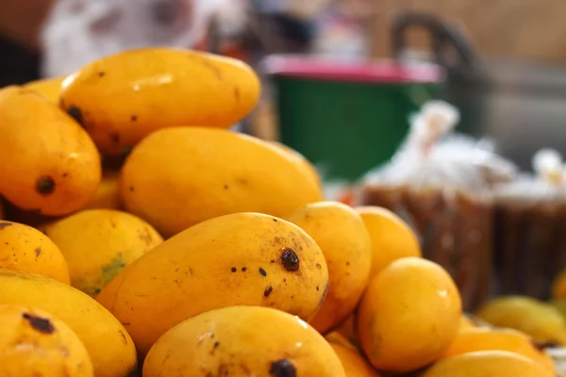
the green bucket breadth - 22 cm
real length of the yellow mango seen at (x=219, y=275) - 13 cm
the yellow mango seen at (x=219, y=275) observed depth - 59 cm
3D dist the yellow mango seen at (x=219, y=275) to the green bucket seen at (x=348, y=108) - 83 cm
